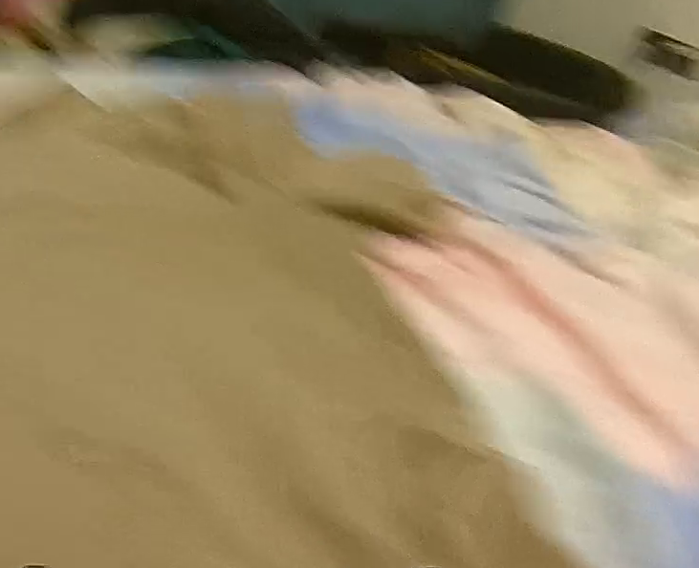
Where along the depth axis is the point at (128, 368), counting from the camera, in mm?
Around 259mm.
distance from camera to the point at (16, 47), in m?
Around 1.338m.
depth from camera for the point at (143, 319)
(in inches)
Around 11.4in.
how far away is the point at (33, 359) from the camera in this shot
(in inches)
Around 9.7in.
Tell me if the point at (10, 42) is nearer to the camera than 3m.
Yes.
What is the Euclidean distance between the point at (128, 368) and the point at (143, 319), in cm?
Around 3.6cm.
